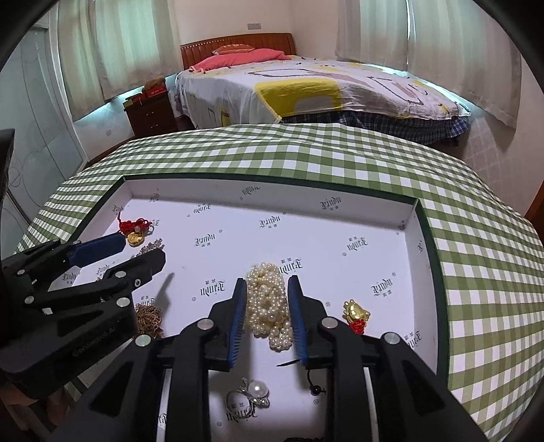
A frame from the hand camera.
Operator: Say whether the gold charm at [355, 310] is located less than 0.28 meters from the camera that shot this. Write 1 for yes and 0 for no.
Robot: 1
Operator: So how far away from us is the tray at [272, 192] in this picture? Round it.
Robot: The z-distance from the camera to the tray at [272, 192] is 0.18 meters.
Operator: the point at [108, 131] vs the point at [272, 204], which is further away
Robot: Checking the point at [108, 131] against the point at [272, 204], the farther from the camera turns out to be the point at [108, 131].
Operator: camera to the point at [139, 281] distance pls
Round it.
Robot: Seen from the camera, the point at [139, 281] lies at a depth of 0.11 meters.
Operator: Which has more distance from the camera: the point at [156, 387] or the point at [337, 128]?
Robot: Checking the point at [337, 128] against the point at [156, 387], the farther from the camera turns out to be the point at [337, 128].
Operator: Depth of the point at [418, 221] from the viewer? Round it.
Robot: Looking through the camera, the point at [418, 221] is about 0.14 meters away.
